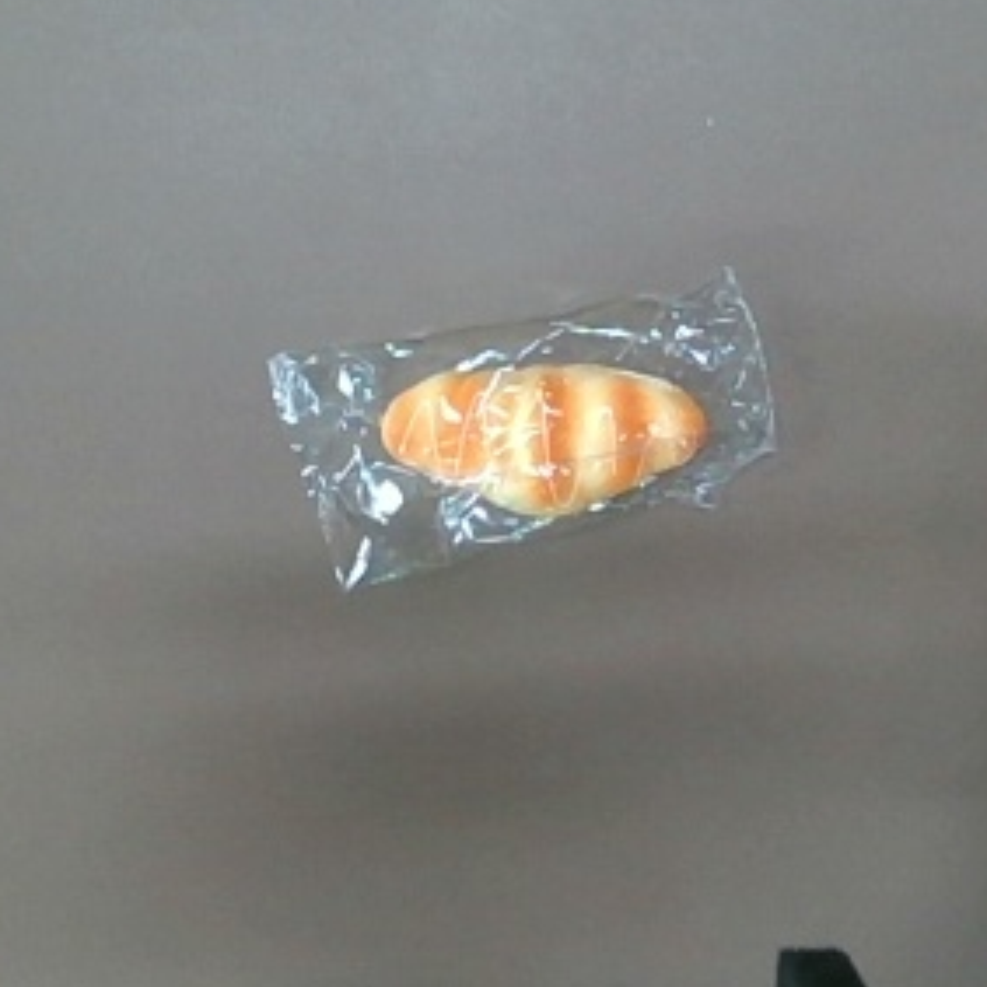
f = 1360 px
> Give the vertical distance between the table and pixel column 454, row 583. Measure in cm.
0.0
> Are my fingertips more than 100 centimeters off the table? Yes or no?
no
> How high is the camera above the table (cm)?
57.5
